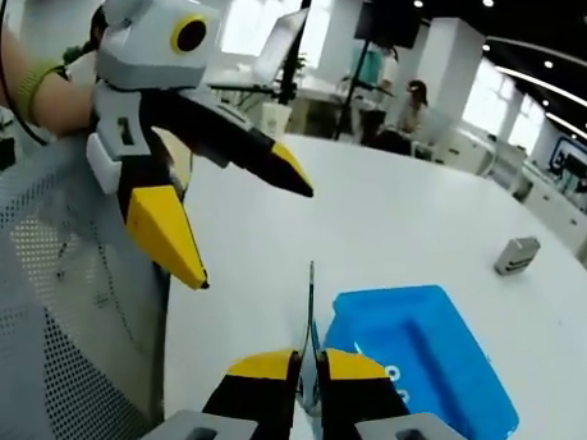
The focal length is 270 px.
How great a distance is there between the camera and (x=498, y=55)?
315.1cm

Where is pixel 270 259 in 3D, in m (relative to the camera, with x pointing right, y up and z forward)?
(-0.026, -0.044, 0.300)

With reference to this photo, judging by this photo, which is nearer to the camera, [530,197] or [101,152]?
[101,152]

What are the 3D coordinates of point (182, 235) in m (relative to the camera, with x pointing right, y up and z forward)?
(-0.045, -0.006, 0.102)

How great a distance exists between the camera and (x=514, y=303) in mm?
309

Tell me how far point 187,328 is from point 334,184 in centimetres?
37.3

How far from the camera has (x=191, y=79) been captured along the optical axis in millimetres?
165

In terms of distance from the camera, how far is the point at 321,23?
3367 millimetres

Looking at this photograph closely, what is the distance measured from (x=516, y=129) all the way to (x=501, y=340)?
6.569 m

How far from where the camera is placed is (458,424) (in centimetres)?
15.3

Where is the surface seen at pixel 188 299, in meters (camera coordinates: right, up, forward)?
(-0.097, -0.073, 0.229)

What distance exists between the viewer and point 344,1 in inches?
124.81

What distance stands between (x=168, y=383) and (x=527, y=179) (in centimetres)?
308.3

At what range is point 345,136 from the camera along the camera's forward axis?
2.288 meters

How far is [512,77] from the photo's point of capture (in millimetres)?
3648

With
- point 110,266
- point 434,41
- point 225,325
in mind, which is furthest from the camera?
point 434,41

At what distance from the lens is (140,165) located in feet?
0.348

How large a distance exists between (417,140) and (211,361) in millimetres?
2408

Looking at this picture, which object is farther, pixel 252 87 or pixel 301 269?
pixel 252 87

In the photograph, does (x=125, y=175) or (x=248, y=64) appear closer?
(x=125, y=175)

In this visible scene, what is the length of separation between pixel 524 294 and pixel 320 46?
4334 mm

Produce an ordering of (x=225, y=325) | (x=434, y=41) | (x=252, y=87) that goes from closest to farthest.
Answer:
(x=225, y=325), (x=252, y=87), (x=434, y=41)

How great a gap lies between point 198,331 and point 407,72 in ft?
15.849
